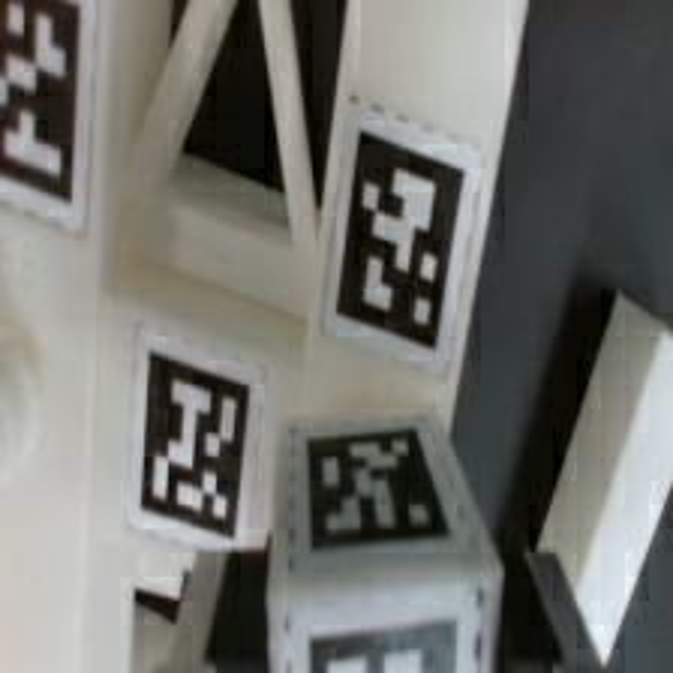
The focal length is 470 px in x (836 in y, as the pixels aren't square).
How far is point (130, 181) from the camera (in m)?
0.094
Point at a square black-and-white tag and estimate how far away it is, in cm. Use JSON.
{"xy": [196, 416], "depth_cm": 9.5}
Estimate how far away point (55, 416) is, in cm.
9.5
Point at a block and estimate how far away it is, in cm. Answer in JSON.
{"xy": [614, 479], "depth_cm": 17.7}
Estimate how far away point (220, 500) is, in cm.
9.8
